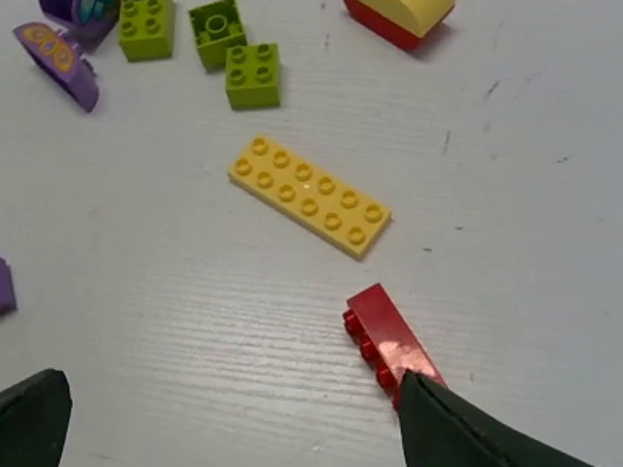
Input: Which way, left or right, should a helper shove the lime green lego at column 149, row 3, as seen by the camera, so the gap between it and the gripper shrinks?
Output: Right.
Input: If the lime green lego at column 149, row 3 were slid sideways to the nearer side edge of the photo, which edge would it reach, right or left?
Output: Left.
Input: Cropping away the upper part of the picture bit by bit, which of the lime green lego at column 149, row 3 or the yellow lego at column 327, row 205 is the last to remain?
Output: The yellow lego.
